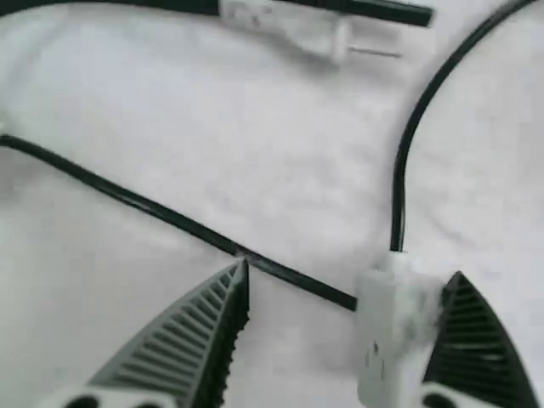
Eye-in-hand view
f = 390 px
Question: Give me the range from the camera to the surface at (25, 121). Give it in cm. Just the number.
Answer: 13.7

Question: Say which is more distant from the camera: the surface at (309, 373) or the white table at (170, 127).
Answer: surface at (309, 373)

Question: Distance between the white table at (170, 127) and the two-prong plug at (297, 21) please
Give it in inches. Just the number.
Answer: 2.1

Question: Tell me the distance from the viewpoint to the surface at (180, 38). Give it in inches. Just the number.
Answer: 4.8

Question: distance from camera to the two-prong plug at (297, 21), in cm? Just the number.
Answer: 11.6

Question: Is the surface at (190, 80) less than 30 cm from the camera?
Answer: yep

